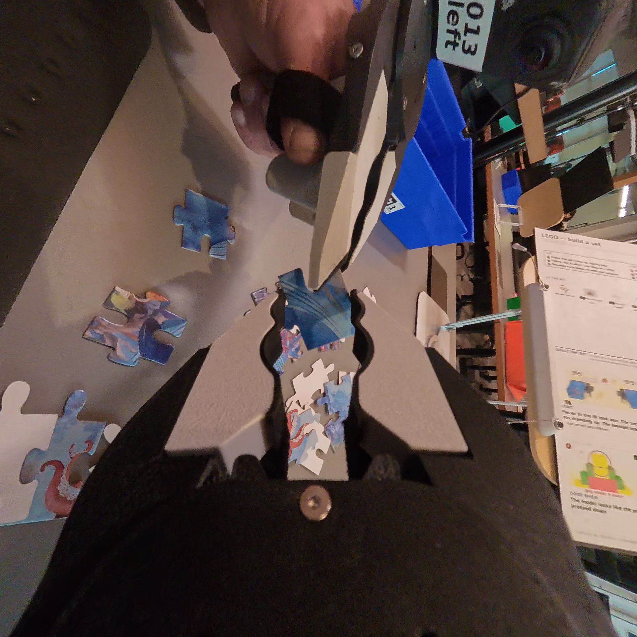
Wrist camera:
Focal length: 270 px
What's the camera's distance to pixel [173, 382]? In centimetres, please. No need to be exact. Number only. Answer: 8
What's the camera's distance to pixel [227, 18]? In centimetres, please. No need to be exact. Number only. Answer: 15
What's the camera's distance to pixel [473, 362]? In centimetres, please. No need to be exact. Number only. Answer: 334
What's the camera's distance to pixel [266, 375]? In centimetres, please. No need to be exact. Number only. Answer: 8
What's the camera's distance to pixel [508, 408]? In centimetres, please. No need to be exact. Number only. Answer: 145
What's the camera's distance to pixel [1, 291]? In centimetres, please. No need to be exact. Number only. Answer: 13
